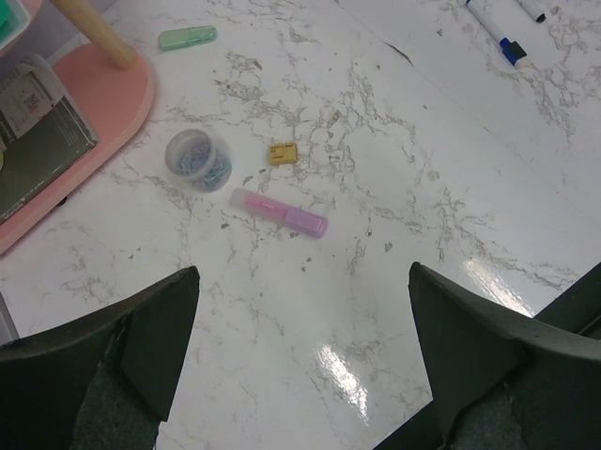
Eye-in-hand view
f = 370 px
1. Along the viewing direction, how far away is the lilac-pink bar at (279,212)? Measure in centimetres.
41.6 cm.
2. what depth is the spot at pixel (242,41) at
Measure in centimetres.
49.9 cm.
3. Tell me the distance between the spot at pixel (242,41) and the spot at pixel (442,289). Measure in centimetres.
49.0 cm.
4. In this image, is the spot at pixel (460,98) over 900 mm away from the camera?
No.
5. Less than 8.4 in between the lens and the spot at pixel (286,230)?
No.
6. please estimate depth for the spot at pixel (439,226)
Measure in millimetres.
386 mm.
